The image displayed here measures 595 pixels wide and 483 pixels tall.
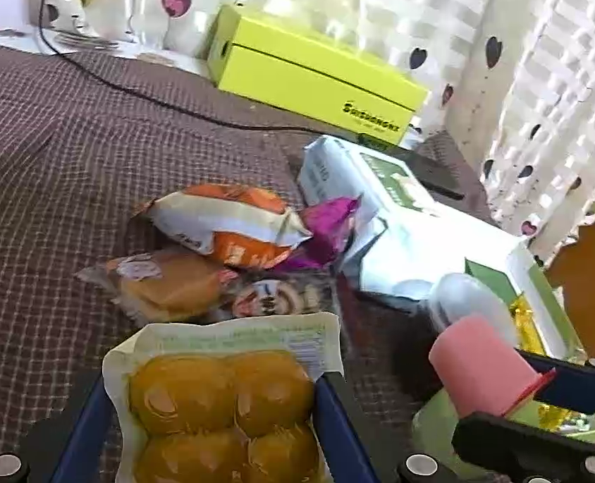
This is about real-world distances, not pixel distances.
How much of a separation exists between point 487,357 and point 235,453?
0.091m

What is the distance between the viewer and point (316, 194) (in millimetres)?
354

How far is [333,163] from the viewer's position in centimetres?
34.4

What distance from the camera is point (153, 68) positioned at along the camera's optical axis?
1.458 ft

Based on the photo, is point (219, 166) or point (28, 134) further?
point (219, 166)

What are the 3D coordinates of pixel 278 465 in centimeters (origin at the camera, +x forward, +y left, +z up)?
(9.8, 0.3, -5.5)

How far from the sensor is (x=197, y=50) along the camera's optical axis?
592mm

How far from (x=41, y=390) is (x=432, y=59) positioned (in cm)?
78.2

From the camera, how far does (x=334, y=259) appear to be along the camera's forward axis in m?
0.279

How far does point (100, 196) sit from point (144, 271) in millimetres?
90

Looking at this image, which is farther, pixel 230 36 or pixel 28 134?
pixel 230 36

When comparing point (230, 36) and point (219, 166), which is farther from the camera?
point (230, 36)

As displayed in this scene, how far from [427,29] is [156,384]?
758 mm

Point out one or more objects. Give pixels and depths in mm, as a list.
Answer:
- pink cup (482, 371): 134 mm

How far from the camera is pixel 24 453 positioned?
0.066 m

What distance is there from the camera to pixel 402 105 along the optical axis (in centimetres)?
56.5

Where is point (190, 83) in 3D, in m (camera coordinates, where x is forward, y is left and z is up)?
(0.461, 0.115, 0.182)

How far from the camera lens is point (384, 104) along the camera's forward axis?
0.558 m
